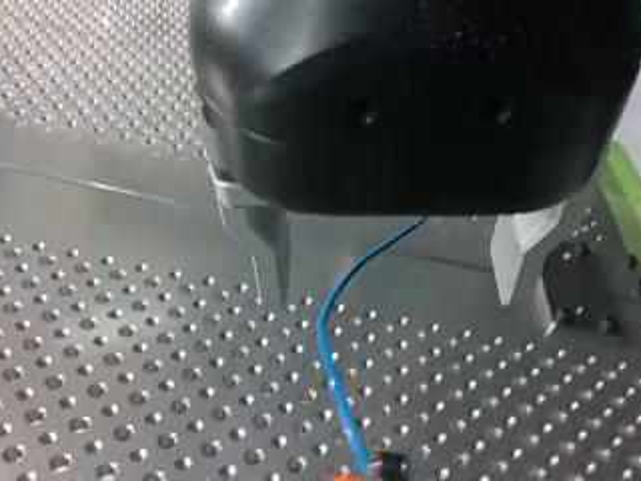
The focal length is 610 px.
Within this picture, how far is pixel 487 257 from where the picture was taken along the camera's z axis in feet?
1.432

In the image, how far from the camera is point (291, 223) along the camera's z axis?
0.428m

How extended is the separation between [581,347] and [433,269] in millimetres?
106

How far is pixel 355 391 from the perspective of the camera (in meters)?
0.320

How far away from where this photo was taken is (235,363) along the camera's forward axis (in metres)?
0.323

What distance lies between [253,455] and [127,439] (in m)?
0.058

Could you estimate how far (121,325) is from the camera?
1.085ft

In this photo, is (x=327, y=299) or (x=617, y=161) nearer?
(x=327, y=299)

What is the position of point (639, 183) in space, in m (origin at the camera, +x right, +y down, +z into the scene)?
(0.304, -0.054, 0.570)

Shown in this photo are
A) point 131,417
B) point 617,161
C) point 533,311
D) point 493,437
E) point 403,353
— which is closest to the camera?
point 131,417

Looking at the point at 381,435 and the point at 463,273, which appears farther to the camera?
the point at 463,273

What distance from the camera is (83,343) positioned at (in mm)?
317

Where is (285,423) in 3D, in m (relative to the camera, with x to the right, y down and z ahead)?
(-0.017, 0.090, 0.299)

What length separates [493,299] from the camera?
1.310 feet

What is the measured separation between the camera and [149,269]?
1.205 ft

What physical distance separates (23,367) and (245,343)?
0.108 metres

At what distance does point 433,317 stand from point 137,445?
0.188 metres
